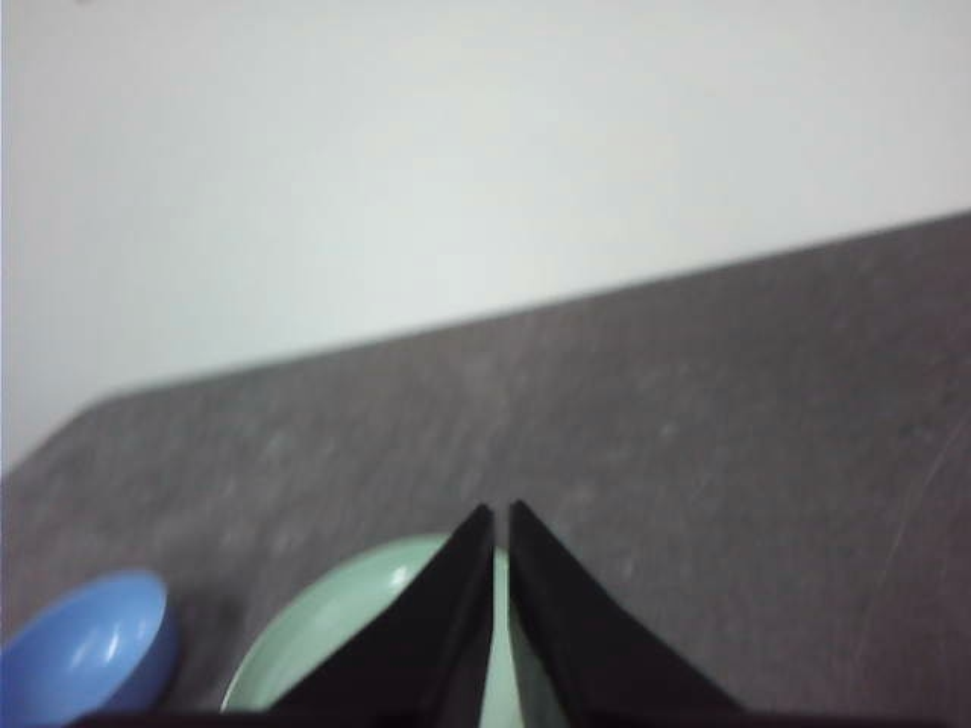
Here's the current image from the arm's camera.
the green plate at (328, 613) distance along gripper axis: 26.5 centimeters.
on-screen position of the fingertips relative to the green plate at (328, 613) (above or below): Above.
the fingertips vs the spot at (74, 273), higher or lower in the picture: Lower.
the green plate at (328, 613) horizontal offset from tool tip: Left by 11.4 centimeters.
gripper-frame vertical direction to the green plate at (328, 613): Down.
